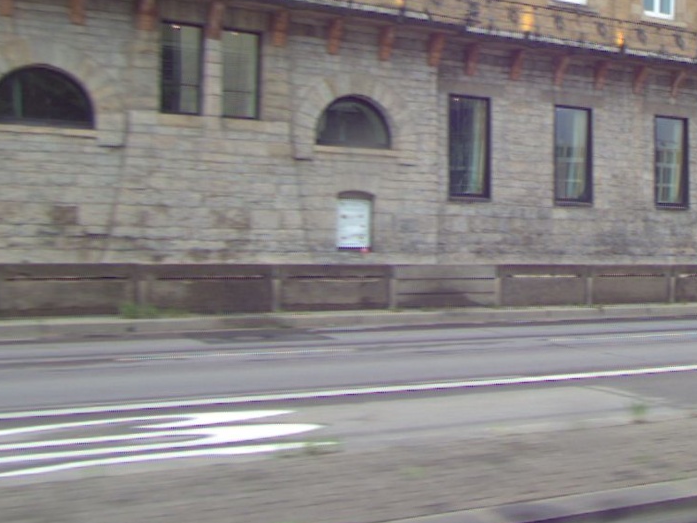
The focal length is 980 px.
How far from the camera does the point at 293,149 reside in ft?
66.4

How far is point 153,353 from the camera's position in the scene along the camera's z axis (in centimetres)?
1222

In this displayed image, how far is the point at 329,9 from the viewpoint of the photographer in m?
19.9

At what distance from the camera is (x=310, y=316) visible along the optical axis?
16576 mm

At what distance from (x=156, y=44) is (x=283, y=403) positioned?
12.3m

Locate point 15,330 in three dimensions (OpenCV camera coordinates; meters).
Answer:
(-4.61, 0.93, 14.88)

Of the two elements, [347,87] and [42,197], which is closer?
[42,197]

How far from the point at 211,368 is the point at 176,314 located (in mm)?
5120

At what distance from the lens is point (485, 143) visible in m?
22.6

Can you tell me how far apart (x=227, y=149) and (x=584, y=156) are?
30.1ft

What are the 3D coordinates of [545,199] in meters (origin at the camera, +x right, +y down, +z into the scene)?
(4.73, -1.43, 23.23)

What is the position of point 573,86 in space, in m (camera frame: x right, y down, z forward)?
(5.51, -4.14, 23.55)

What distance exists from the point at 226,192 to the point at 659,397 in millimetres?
12273

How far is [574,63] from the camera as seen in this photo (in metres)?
23.5

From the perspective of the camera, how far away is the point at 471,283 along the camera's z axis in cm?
1829

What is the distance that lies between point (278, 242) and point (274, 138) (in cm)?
200

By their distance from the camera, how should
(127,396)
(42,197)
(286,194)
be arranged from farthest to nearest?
(286,194) → (42,197) → (127,396)

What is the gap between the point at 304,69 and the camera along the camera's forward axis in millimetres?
20383

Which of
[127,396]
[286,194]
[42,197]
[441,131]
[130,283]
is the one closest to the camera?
[127,396]

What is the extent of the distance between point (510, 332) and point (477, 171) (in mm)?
8545

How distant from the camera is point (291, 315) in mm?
16449

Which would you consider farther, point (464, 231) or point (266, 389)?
point (464, 231)

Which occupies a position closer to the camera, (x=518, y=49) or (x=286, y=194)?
(x=286, y=194)
